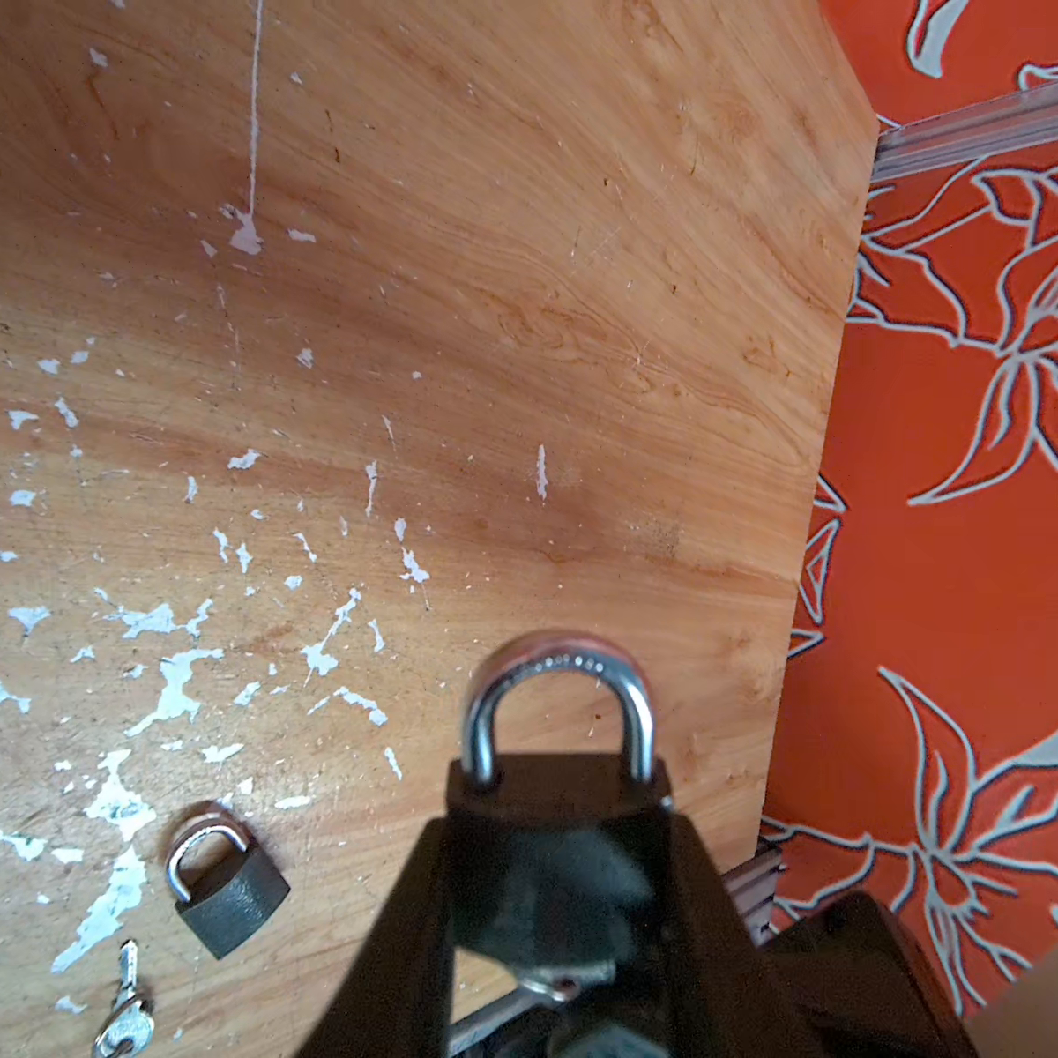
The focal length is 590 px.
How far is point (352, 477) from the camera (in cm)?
25.8
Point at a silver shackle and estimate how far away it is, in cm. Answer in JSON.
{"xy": [547, 651], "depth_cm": 8.2}
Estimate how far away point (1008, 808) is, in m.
0.525
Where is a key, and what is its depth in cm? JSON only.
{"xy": [129, 1026], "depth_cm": 21.8}
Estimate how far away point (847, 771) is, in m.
0.619
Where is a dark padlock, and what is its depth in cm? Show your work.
Pixel: (241, 887)
Endpoints: (179, 835), (259, 927)
Size in pixels = √((259 - 179)² + (927 - 835)²) = 122 px
Real size ≈ 4.8 cm
Distance = focal length × real size / size in pixels = 590 × 4.8 / 122 = 23.2 cm
